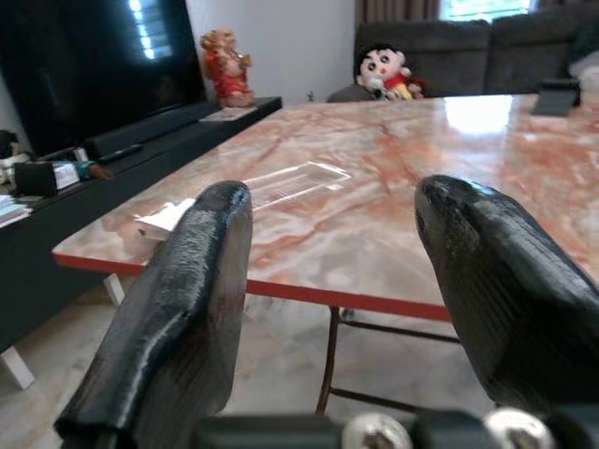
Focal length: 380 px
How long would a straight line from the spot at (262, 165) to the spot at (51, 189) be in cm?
about 81.0 centimeters
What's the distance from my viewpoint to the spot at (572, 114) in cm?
about 79.5 centimeters
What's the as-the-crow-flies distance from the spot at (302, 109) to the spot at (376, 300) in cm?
about 88.7 centimeters
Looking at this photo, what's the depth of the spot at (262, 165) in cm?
about 71.2 centimeters
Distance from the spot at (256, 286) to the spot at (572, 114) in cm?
about 79.5 centimeters
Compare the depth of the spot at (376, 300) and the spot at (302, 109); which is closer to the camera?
the spot at (376, 300)
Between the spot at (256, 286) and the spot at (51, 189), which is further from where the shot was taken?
the spot at (51, 189)
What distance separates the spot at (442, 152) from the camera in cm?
about 66.4 centimeters
